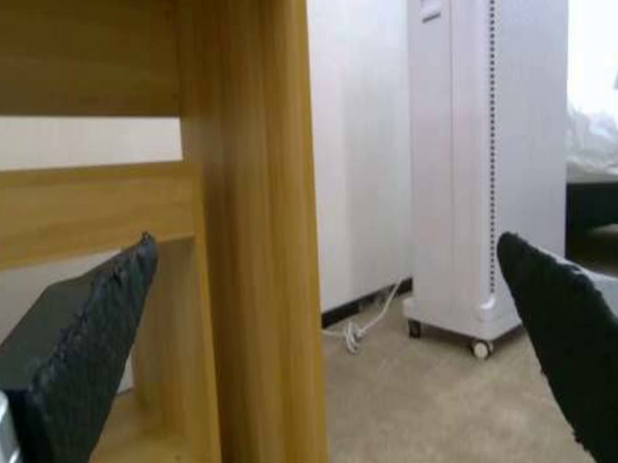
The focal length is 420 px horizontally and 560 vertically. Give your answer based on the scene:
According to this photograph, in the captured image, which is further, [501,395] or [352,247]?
[352,247]

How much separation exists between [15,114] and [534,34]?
129.5 cm

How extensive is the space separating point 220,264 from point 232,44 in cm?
29.5

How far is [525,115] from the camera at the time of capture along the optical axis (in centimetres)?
122.6

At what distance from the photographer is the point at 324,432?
63.7cm

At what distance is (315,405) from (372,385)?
0.549 meters

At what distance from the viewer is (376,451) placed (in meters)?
0.869

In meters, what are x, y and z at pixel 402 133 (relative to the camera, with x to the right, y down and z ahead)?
(0.416, -0.326, 1.882)

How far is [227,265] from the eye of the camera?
0.763 meters

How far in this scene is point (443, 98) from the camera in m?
1.217

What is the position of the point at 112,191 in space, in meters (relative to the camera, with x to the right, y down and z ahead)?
(-0.275, -0.042, 0.571)

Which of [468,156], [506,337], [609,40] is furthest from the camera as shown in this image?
[609,40]

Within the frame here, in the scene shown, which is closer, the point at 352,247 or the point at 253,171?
the point at 253,171

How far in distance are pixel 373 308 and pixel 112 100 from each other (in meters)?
1.238

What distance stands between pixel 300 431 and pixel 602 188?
6.937 ft

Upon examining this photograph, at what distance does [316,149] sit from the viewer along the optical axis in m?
1.549

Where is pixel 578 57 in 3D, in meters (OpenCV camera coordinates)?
(2.176, -1.049, 3.431)

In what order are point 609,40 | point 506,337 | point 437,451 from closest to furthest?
point 437,451 → point 506,337 → point 609,40

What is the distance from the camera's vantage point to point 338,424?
0.975 m

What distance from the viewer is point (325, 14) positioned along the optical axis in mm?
1557

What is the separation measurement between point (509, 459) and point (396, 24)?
4.738 feet

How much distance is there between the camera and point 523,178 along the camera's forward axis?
4.080 ft

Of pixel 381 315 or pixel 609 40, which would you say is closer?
pixel 381 315
